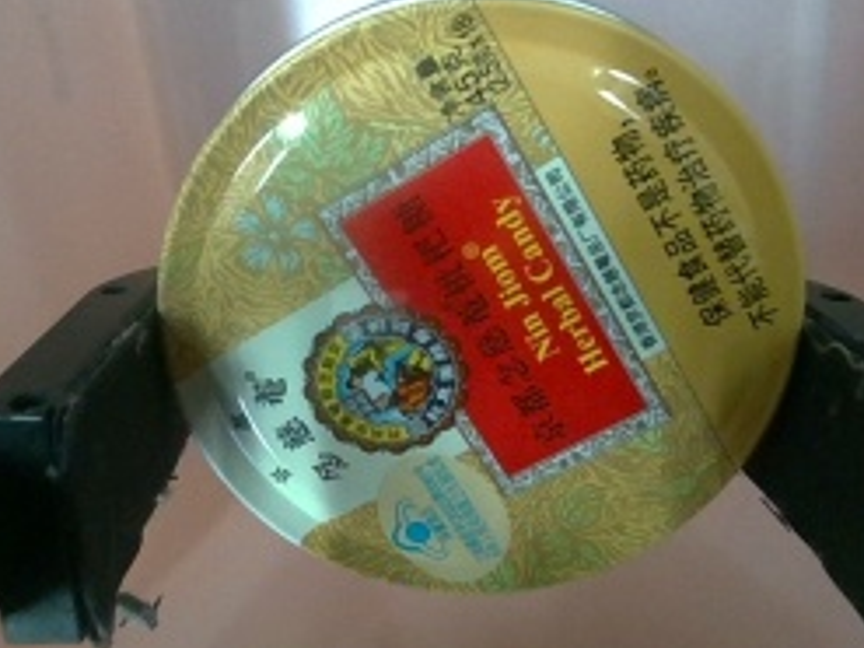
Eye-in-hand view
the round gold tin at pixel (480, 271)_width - 68 millimetres.
